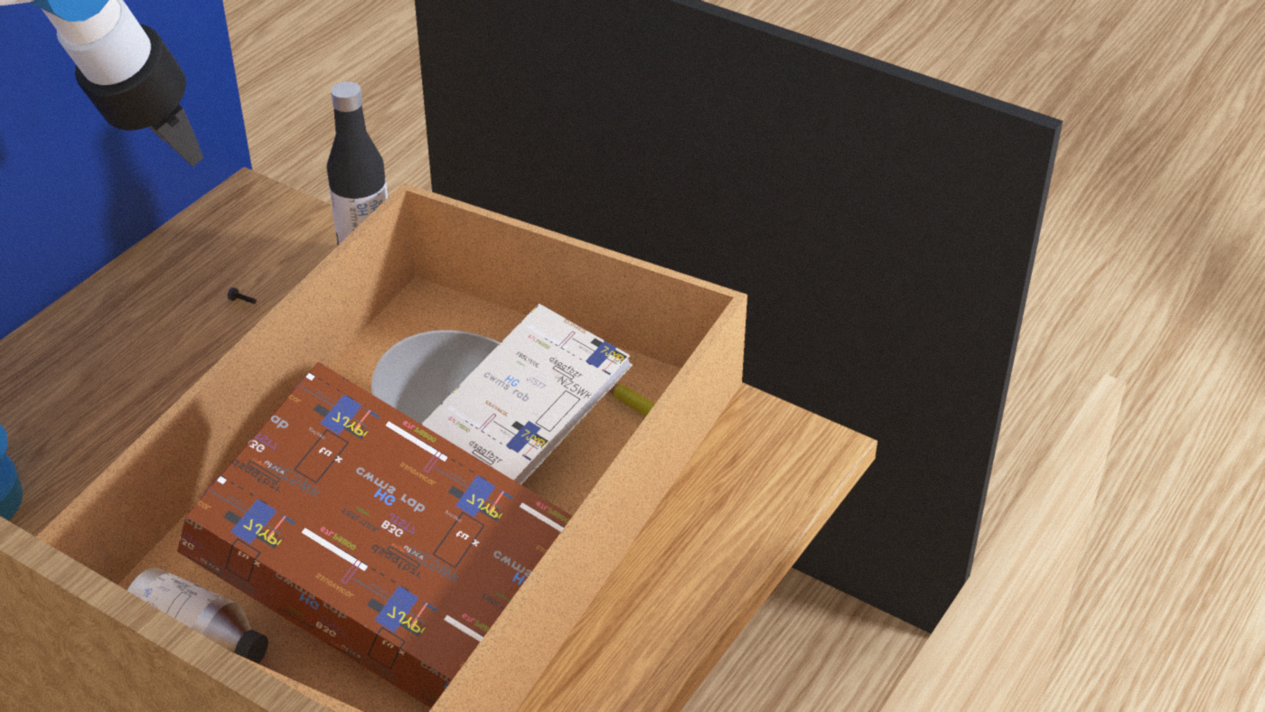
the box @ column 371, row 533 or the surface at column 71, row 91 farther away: The surface at column 71, row 91
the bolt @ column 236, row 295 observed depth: 1.86 meters
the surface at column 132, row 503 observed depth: 1.55 meters
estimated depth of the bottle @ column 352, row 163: 1.80 meters
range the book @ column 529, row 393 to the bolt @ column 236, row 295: 0.41 meters
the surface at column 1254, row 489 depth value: 2.61 meters
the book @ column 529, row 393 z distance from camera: 1.64 meters
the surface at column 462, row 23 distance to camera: 2.23 meters
